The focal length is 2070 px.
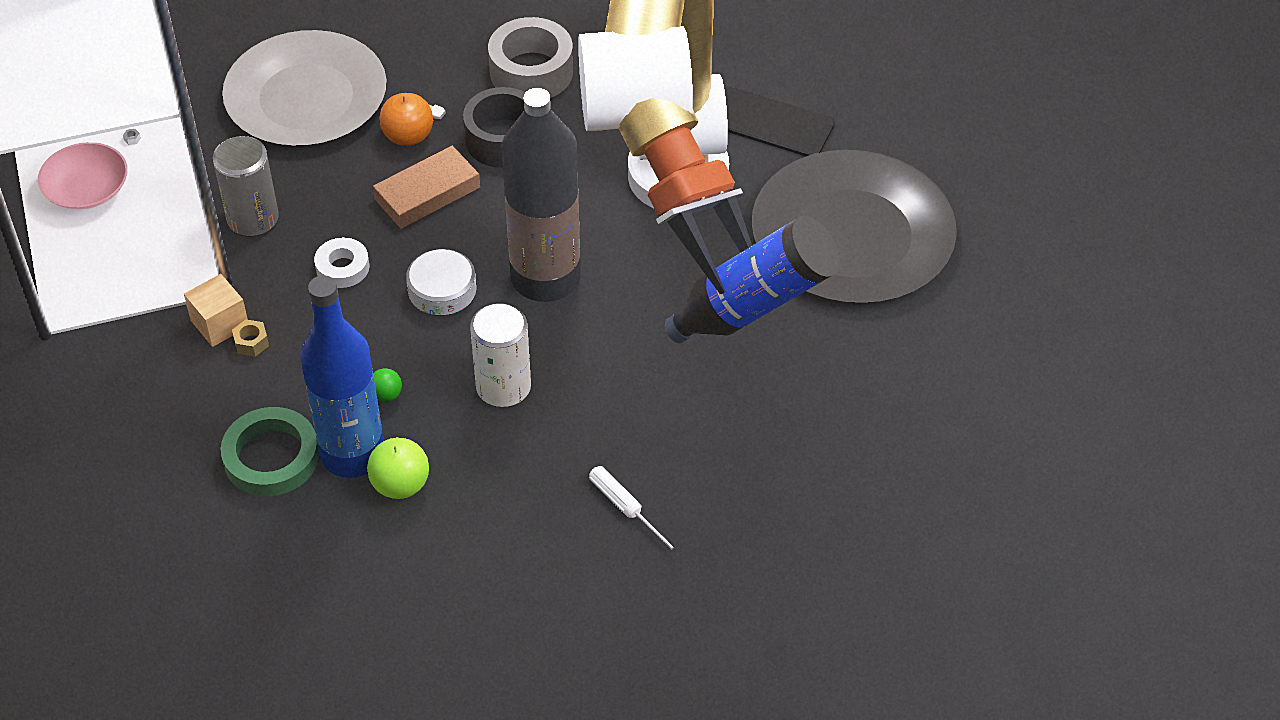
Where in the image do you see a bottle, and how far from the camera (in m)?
(339, 385), 2.268 m

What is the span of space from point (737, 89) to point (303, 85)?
58.6cm

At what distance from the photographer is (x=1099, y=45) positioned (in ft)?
9.375

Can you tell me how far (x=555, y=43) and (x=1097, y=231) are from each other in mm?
764

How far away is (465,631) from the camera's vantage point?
228.0 cm

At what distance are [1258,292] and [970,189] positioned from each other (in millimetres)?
384

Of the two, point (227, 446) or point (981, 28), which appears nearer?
point (227, 446)

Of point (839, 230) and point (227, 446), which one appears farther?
point (839, 230)

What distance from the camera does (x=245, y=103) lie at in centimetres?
276.6

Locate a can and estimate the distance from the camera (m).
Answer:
(441, 282), 2.544 m

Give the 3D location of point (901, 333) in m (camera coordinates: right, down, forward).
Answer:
(0.321, -0.033, 2.542)

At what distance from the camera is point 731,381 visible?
249.5 cm

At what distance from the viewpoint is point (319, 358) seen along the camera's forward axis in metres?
2.249

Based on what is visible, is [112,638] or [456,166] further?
[456,166]

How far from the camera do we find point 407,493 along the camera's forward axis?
92.84 inches

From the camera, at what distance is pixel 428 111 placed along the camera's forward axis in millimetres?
2706

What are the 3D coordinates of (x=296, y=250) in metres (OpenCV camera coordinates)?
(-0.435, -0.139, 2.621)

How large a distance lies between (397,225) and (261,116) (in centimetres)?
27.0

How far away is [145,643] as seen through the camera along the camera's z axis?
227.0 cm
